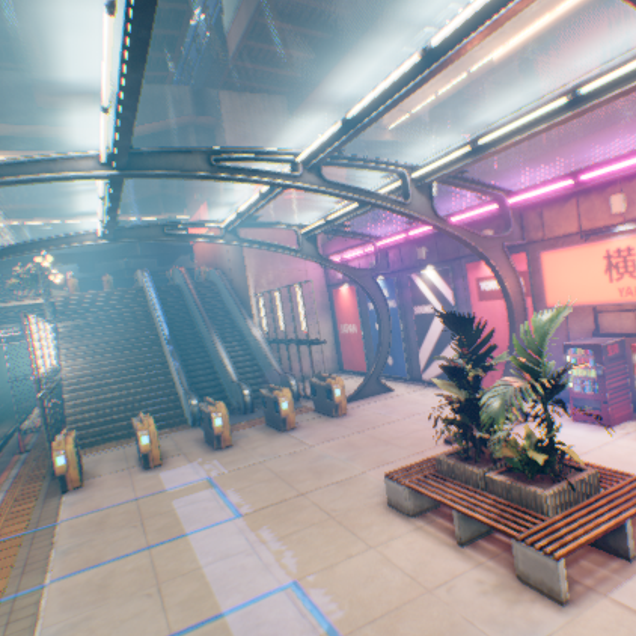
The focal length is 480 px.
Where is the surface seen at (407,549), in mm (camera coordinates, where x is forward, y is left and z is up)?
(7258, -1412, -3558)

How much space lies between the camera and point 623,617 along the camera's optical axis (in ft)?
16.2

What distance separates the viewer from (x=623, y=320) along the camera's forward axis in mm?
11153

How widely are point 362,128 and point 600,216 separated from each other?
703cm

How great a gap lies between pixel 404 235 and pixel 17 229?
39951 mm

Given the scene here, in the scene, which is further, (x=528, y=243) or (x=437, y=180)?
(x=528, y=243)

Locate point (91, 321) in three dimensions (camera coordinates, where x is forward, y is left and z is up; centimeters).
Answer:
(2438, 1056, -20)

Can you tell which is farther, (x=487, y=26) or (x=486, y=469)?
(x=486, y=469)

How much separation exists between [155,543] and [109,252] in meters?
53.9

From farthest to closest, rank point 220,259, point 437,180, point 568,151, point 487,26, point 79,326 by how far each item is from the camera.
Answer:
point 220,259
point 79,326
point 568,151
point 437,180
point 487,26

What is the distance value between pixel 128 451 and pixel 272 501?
8.37 metres

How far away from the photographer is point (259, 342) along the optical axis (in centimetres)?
2319

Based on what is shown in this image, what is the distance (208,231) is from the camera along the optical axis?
101 feet

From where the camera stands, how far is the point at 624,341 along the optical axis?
11194 mm

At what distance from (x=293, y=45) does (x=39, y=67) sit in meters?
9.90

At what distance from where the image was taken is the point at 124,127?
23.3 feet

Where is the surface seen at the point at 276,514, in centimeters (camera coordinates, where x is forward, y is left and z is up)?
(946, 74, -381)

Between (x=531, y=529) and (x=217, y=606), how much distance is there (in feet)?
14.4

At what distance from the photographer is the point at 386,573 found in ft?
22.1

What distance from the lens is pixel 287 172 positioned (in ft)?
33.4

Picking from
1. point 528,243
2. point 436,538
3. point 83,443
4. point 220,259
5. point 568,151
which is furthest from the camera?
point 220,259

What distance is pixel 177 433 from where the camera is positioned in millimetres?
18227

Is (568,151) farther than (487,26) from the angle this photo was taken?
Yes
